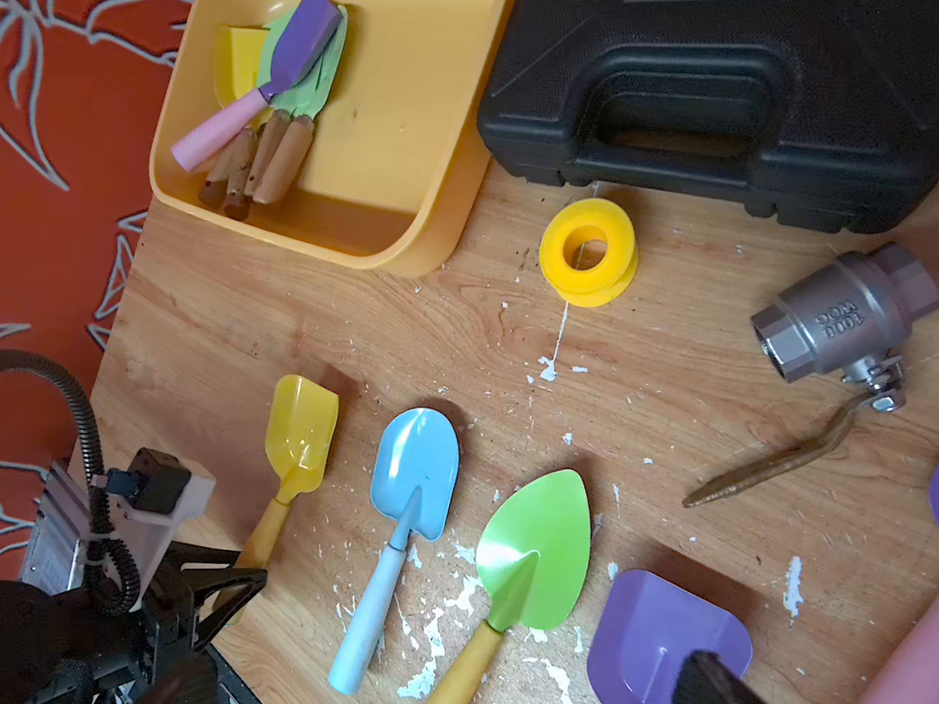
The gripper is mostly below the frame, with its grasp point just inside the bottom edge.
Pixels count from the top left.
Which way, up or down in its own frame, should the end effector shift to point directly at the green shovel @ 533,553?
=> down
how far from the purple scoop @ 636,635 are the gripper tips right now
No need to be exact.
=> 22 centimetres
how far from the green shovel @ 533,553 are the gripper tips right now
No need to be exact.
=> 23 centimetres
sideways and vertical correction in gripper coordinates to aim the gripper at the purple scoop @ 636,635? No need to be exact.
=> 11 centimetres to the right, 15 centimetres down
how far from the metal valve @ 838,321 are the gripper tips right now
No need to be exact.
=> 24 centimetres
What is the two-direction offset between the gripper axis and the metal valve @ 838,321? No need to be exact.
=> 18 centimetres to the right, 2 centimetres up
